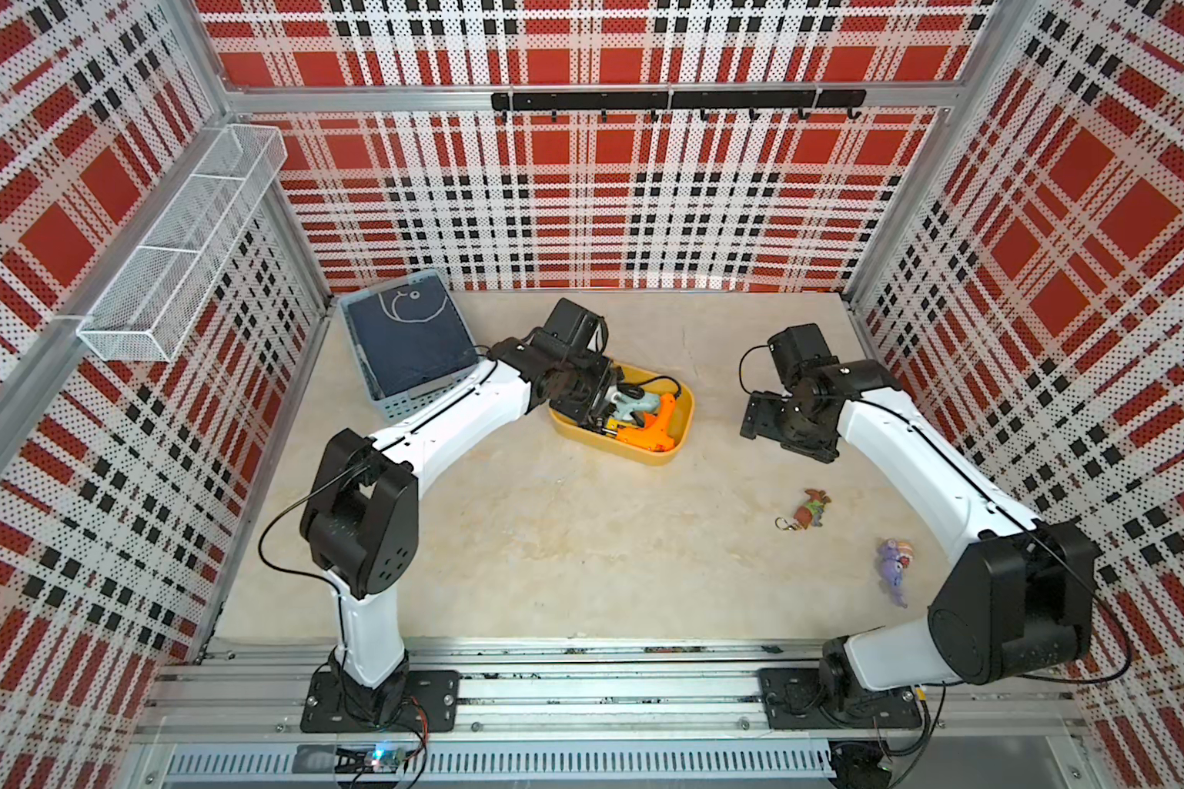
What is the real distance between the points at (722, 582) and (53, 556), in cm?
84.5
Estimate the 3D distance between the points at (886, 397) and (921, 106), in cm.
66.7
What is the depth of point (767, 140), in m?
1.005
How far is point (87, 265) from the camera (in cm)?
67.1
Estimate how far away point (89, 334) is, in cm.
62.2
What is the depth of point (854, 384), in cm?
58.8
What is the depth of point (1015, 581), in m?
0.417
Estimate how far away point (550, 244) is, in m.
1.212
